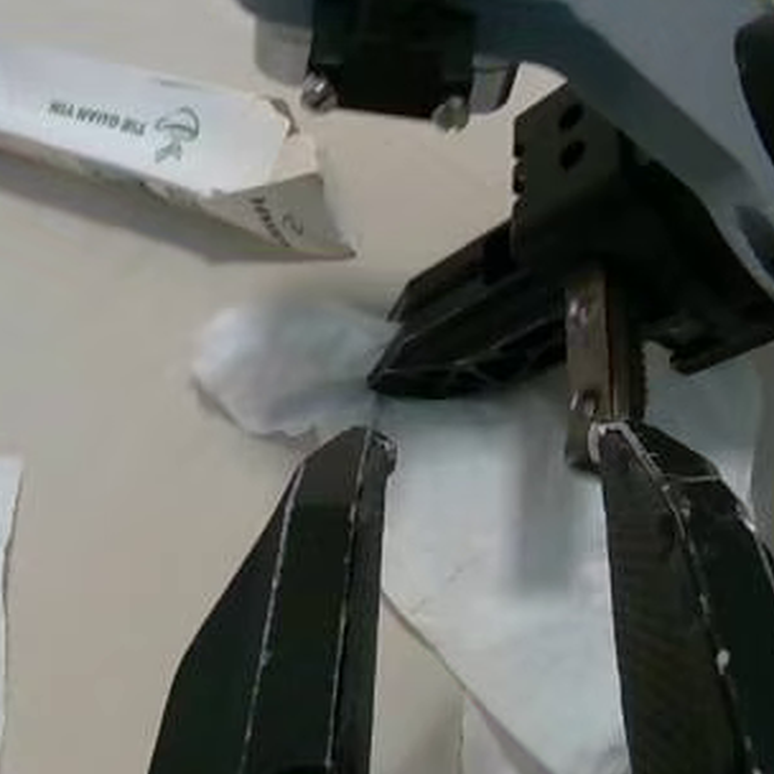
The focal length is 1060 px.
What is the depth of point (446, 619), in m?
0.23
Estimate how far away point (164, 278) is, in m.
0.29
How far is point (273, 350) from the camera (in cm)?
26.9
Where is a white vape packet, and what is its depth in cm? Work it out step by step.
Position in the image: (215, 151)
Opposite edges: (104, 183), (141, 72)
Size in pixels = √((141 − 104)² + (183 − 72)²) = 117 px
Real size ≈ 3.3 cm
Depth = focal length × real size / size in pixels = 1060 × 3.3 / 117 = 29.9 cm
